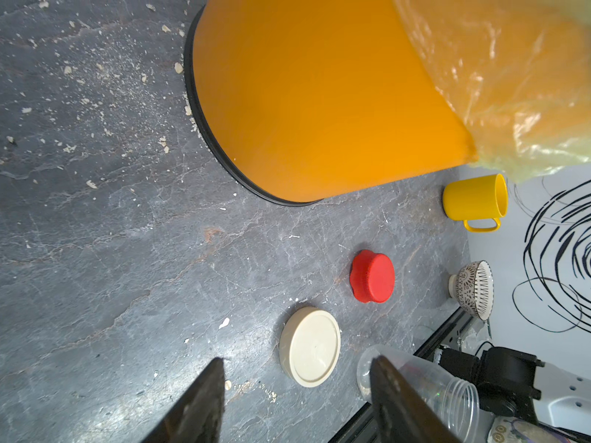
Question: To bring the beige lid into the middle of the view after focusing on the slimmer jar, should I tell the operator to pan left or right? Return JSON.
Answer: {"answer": "left"}

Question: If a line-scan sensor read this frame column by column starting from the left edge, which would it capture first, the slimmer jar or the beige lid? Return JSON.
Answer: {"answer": "the beige lid"}

